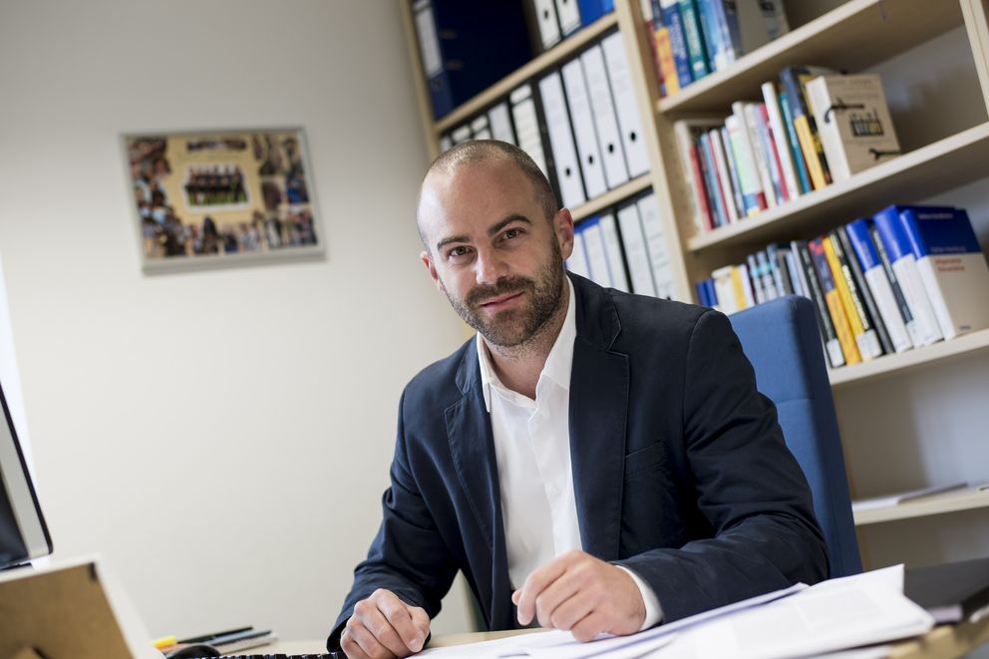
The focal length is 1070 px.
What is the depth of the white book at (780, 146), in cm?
234.6
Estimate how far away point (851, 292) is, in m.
2.246
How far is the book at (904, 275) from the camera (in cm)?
214.6
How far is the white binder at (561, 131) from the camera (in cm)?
293.4
